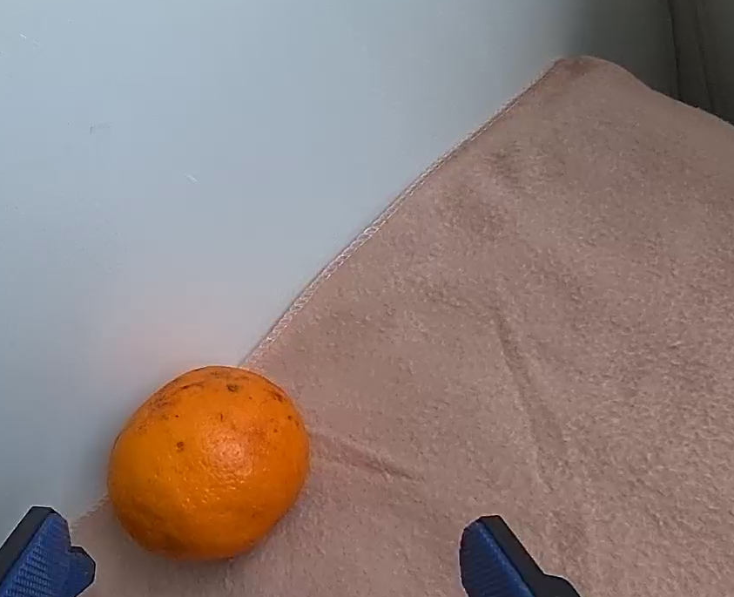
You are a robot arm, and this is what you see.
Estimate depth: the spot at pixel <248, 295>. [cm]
Approximately 20.0 cm.
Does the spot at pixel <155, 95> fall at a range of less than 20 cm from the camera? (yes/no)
Yes.
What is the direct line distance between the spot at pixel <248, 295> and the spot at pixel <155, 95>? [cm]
Approximately 8.5 cm.
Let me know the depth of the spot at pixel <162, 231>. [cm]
Approximately 16.5 cm.
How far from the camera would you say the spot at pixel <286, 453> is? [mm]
Approximately 164 mm.
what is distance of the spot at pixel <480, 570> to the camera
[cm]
Approximately 9.7 cm.
